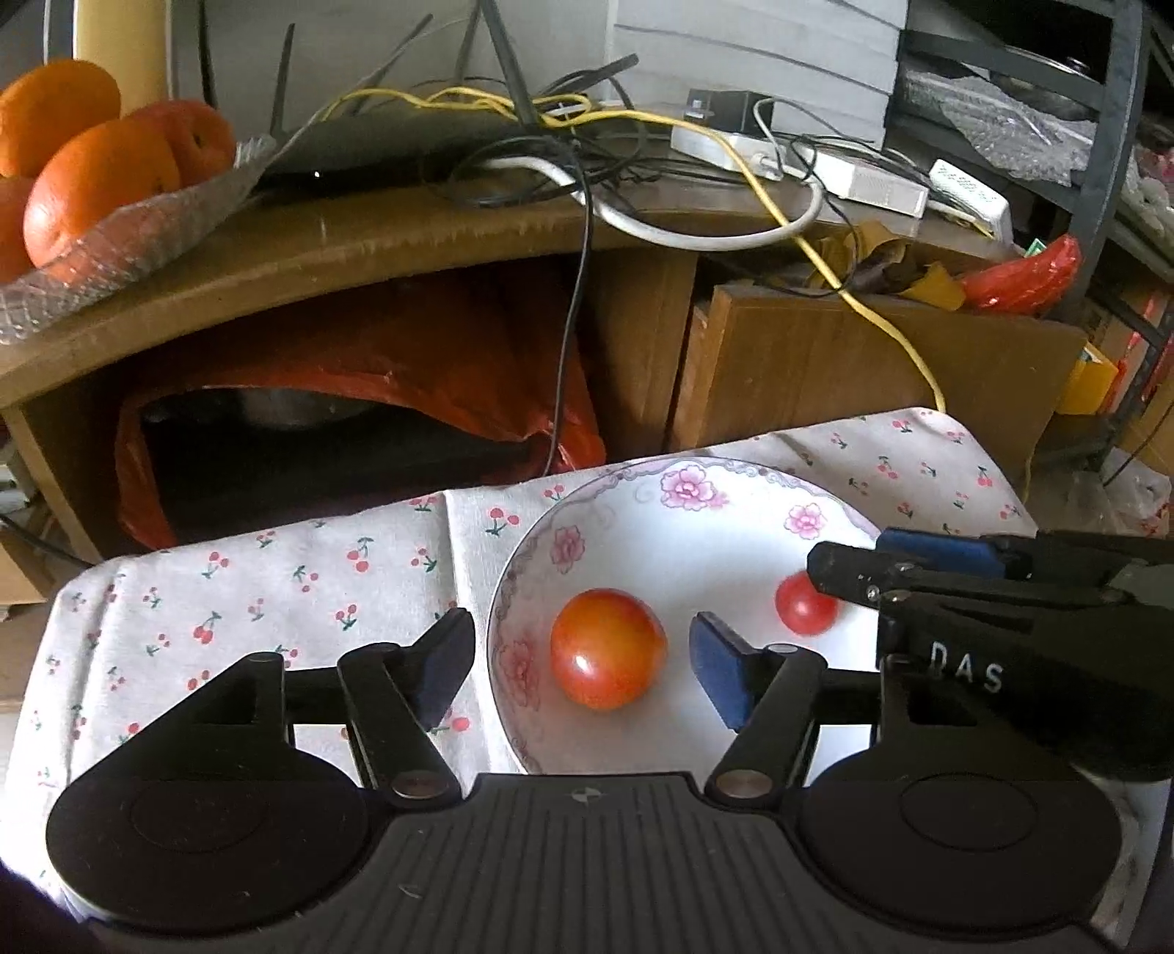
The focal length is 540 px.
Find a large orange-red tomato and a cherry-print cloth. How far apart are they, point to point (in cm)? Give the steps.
Large orange-red tomato: pixel (607, 647), depth ≈ 18.0 cm
Cherry-print cloth: pixel (255, 587), depth ≈ 23.6 cm
Gap in the image plane ≈ 17.2 cm
Depth gap = 23.6 - 18.0 = 5.6 cm
Straight-line distance = √(gap in the image plane² + depth gap²) = √(17.2² + 5.6²) = 18.1 cm
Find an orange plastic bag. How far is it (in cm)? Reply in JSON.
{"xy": [409, 383], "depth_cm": 31.6}
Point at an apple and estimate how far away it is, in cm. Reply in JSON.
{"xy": [196, 141], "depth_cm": 20.3}
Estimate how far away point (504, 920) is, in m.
0.038
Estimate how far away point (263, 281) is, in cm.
20.2
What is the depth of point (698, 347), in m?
0.302
